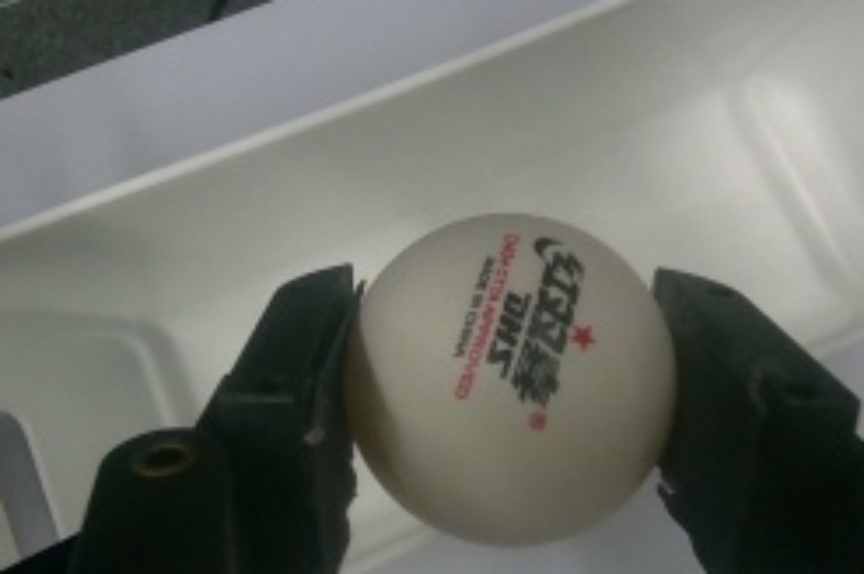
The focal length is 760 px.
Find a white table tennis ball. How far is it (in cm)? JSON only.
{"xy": [512, 348], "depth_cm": 8.3}
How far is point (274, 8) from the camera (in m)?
0.291
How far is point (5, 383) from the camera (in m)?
0.189
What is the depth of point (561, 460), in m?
0.082
